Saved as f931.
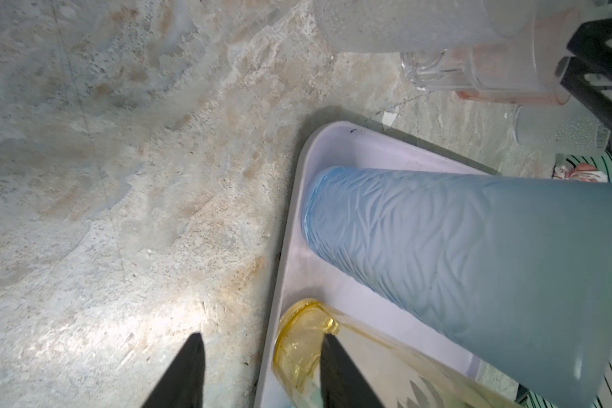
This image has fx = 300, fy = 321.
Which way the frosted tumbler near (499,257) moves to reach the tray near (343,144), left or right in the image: left.
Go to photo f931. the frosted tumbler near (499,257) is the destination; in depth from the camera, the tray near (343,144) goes closer
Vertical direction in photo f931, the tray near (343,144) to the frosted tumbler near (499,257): down.
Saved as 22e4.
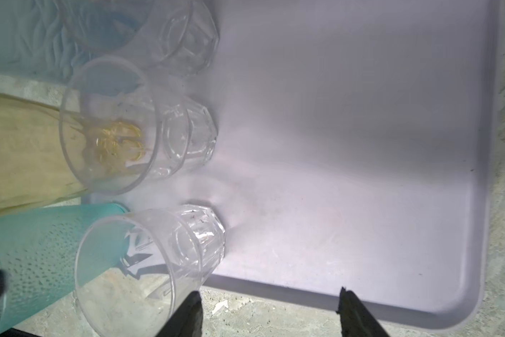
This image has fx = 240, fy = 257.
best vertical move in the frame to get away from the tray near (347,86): down
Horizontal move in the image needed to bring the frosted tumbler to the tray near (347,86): right.
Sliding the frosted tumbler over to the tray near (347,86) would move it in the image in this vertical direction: up.
